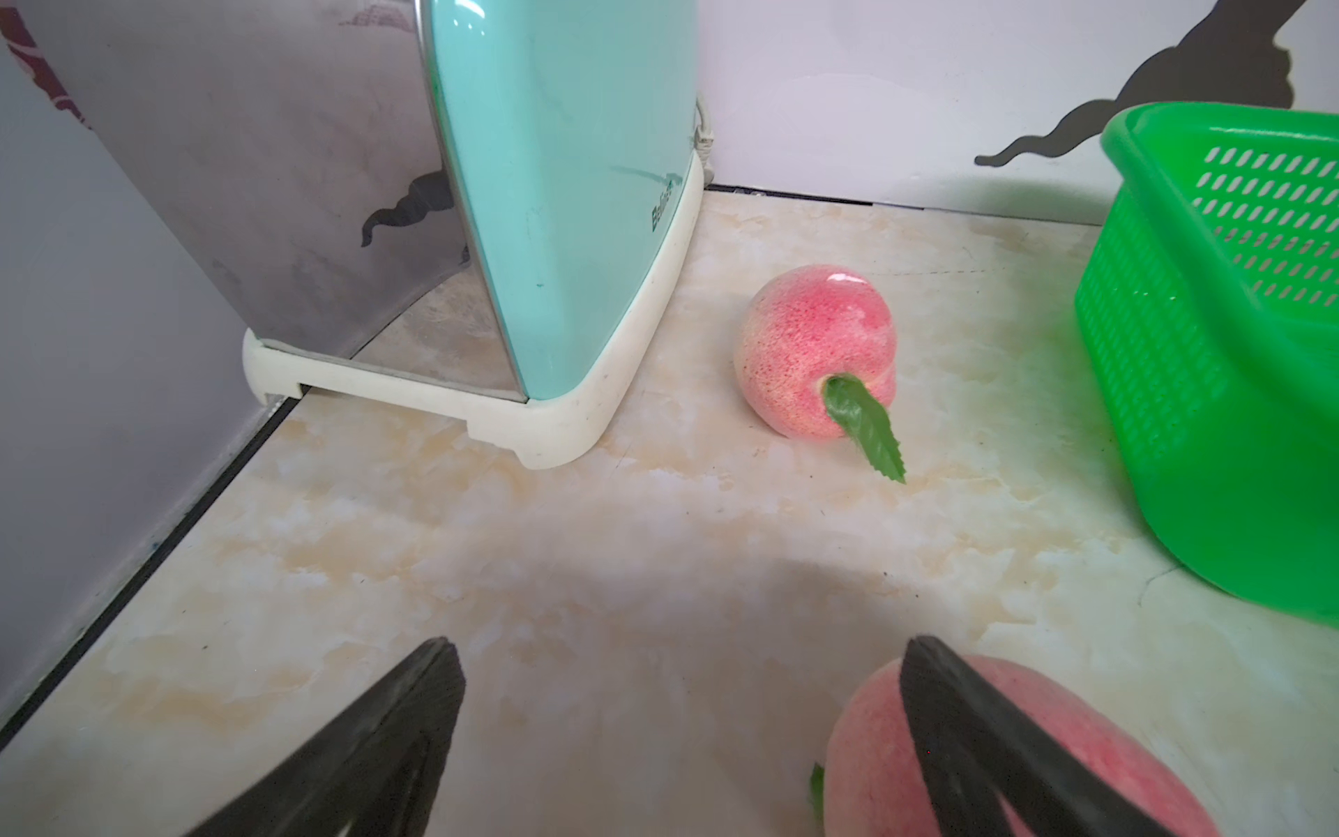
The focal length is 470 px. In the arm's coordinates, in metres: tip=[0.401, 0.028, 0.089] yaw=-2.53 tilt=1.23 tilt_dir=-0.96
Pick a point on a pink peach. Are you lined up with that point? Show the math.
Pink peach: at (816, 333)
Spot straight below the gripper: (670, 746)
Error right in the image ~ 0.055 m
Error up in the image ~ 0.114 m
Image right, in the arm's axes = (cos(yaw), sin(yaw)) = (cos(-2.53), sin(-2.53)) = (-0.819, -0.574)
Image up, in the arm's axes = (-sin(yaw), cos(yaw)) = (0.574, -0.819)
Move = error right * image right + error up * image up = 0.055 * (-0.819, -0.574) + 0.114 * (0.574, -0.819) = (0.020, -0.125) m
New position = tip + move = (0.401, 0.028) + (0.020, -0.125) = (0.421, -0.097) m
Length of the move = sqrt(0.020**2 + (-0.125)**2) = 0.127 m
Lined up (within 0.02 m)? 0.127 >= 0.02, so no
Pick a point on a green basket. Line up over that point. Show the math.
Green basket: at (1206, 303)
Spot straight below the gripper: (670, 746)
Error right in the image ~ 0.169 m
Error up in the image ~ 0.094 m
Image right, in the arm's axes = (cos(yaw), sin(yaw)) = (cos(-2.53), sin(-2.53)) = (-0.819, -0.574)
Image up, in the arm's axes = (-sin(yaw), cos(yaw)) = (0.574, -0.819)
Move = error right * image right + error up * image up = 0.169 * (-0.819, -0.574) + 0.094 * (0.574, -0.819) = (-0.084, -0.174) m
New position = tip + move = (0.401, 0.028) + (-0.084, -0.174) = (0.317, -0.146) m
Length of the move = sqrt((-0.084)**2 + (-0.174)**2) = 0.193 m
Lined up before moving (within 0.02 m)? 0.193 >= 0.02, so no
